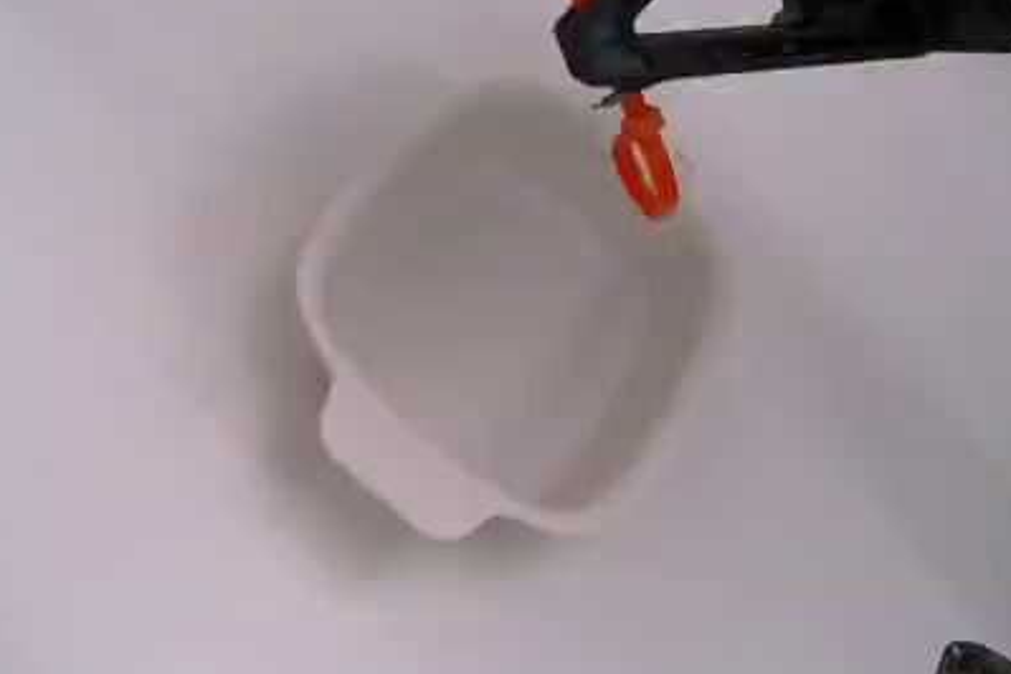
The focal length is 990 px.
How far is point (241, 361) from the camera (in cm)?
33.9
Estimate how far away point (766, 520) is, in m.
0.413
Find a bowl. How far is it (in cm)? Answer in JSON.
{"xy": [492, 338], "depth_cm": 39.2}
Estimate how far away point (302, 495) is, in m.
0.324
